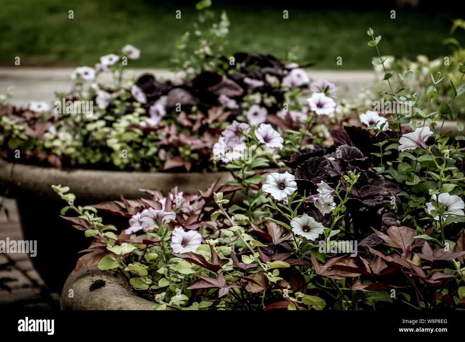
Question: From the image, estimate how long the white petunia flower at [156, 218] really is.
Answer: 2.5 inches

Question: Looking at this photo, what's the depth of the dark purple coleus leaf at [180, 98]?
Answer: 73.9 inches

